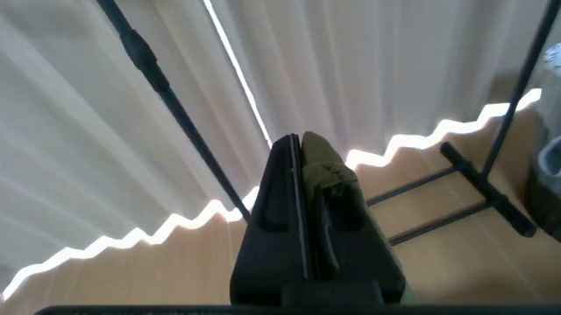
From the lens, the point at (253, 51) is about 78 centimetres away.
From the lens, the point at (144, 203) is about 112 centimetres away.
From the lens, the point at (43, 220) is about 108 centimetres away.
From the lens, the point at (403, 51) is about 86 centimetres away.
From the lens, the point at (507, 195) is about 92 centimetres away.
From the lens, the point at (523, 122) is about 106 centimetres away.
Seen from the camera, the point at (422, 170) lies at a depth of 108 centimetres.
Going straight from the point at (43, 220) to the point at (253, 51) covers 102 centimetres.
